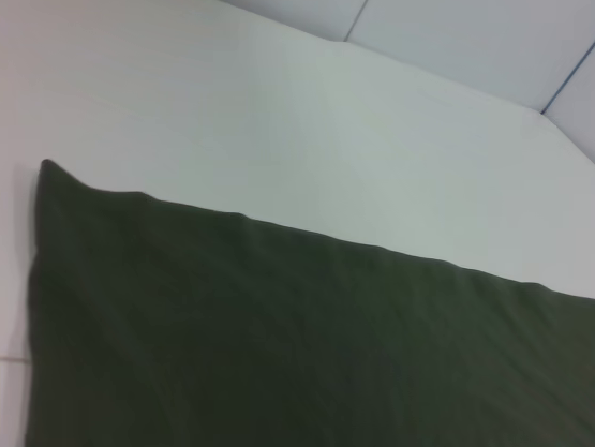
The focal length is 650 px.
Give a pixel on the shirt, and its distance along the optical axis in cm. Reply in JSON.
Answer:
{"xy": [314, 349], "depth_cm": 37.2}

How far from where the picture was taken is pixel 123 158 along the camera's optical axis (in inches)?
17.09

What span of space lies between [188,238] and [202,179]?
7.5cm

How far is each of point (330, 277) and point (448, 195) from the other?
241 mm

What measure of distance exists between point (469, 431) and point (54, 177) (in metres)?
0.280

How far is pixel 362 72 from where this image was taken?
797 millimetres

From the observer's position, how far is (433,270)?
49.9 centimetres

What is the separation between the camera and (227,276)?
38.5 cm

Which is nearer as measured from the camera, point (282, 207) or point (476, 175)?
point (282, 207)

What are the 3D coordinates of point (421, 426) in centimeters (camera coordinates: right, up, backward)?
(6.8, -11.1, -36.4)

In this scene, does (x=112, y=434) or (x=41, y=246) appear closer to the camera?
(x=112, y=434)

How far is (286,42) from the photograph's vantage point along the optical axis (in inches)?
30.01

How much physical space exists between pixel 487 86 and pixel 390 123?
1.096ft

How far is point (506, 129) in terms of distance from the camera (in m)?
0.884

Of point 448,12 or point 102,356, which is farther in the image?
point 448,12

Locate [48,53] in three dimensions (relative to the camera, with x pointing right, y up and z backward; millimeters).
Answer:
(-191, 131, -497)

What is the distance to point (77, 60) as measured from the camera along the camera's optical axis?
0.508 m

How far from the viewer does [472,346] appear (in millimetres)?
446
